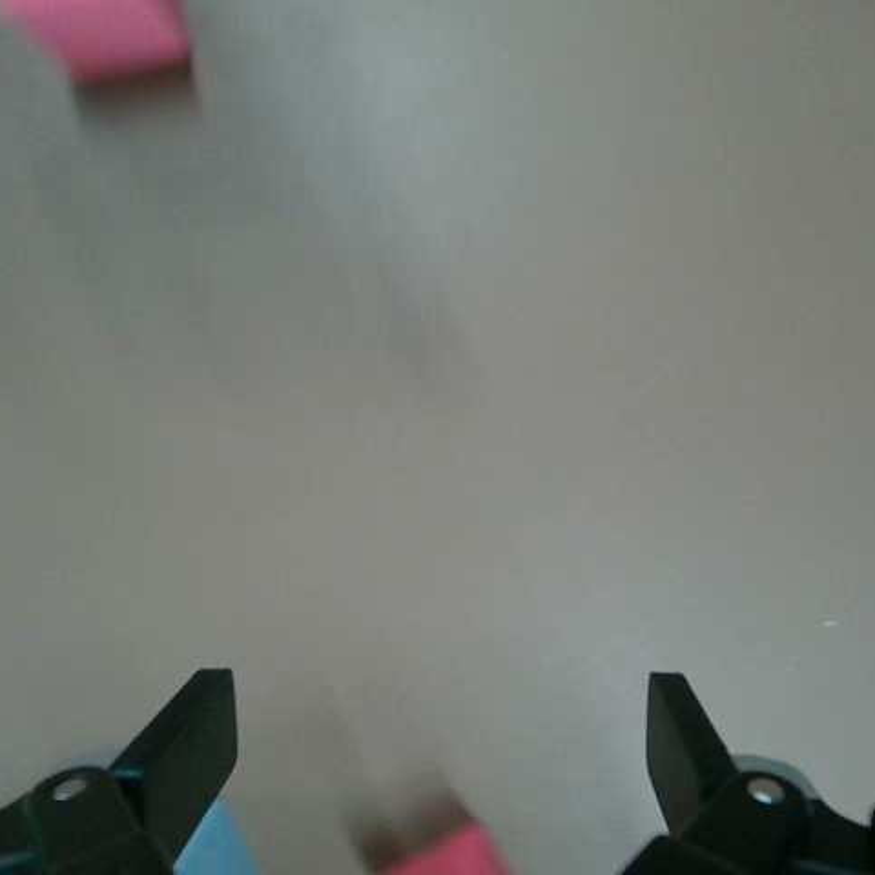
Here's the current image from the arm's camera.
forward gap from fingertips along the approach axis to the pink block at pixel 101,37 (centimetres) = 18.0
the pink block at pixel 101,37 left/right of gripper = left
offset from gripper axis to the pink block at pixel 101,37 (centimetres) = 16.7 to the left, 23.6 up
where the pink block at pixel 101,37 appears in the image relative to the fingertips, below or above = above
